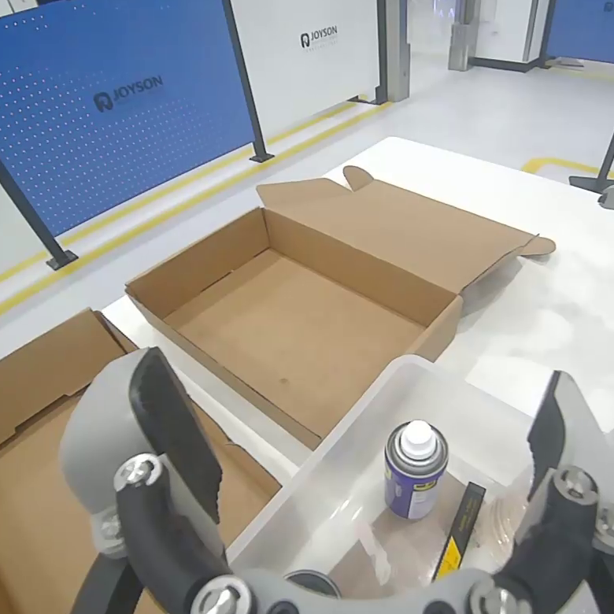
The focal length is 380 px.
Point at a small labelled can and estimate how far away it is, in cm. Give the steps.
Position in the image: (416, 448)
Endpoints: (385, 460), (440, 477)
Apparent size = √((440 - 385)² + (477 - 460)²) = 58 px
Real size ≈ 3.6 cm
Distance = focal length · real size / apparent size = 380 · 3.6 / 58 = 23.6 cm
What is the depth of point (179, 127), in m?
2.207
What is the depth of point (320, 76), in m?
2.793
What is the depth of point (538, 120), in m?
2.893
